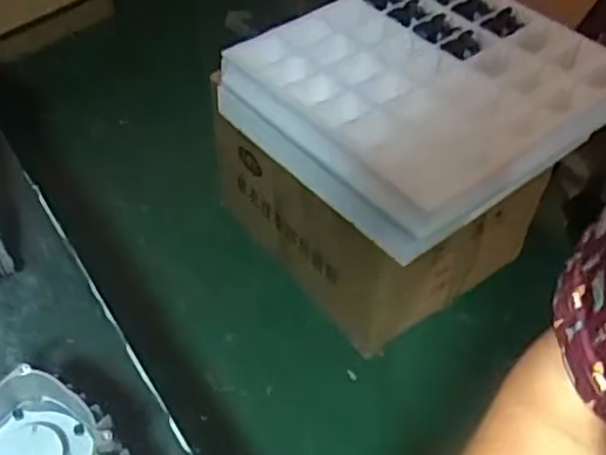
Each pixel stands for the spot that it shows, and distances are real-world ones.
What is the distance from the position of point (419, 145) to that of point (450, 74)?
16.7cm

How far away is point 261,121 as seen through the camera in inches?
52.81

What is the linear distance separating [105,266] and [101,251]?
1.51 inches

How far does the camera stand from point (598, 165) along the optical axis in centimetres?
168.7

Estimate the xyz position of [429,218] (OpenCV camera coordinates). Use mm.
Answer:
(187, -13, 1123)

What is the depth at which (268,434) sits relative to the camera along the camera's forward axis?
151.9cm

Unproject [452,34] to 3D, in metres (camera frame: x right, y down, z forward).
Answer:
(0.281, -0.366, 1.442)

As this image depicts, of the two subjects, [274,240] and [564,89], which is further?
[274,240]

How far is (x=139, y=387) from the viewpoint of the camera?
78.1 cm

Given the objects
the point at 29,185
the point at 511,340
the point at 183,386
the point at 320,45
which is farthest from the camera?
the point at 511,340

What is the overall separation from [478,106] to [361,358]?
64.2cm

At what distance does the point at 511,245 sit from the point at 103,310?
3.931ft

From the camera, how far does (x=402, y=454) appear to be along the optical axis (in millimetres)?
1538

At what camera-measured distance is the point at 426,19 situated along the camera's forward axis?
1.449m

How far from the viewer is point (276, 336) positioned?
165.9cm

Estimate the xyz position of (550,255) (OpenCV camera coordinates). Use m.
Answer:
(0.627, 0.074, 1.948)

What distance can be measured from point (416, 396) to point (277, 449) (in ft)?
1.090

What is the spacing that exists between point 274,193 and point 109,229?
418 millimetres

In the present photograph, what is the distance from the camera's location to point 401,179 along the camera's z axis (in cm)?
122.2

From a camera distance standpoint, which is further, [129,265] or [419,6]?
[129,265]

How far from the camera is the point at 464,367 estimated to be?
65.88 inches

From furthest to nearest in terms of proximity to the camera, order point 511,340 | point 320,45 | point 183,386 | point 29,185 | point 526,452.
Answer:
1. point 511,340
2. point 183,386
3. point 320,45
4. point 29,185
5. point 526,452

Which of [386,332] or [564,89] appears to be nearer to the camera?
[564,89]
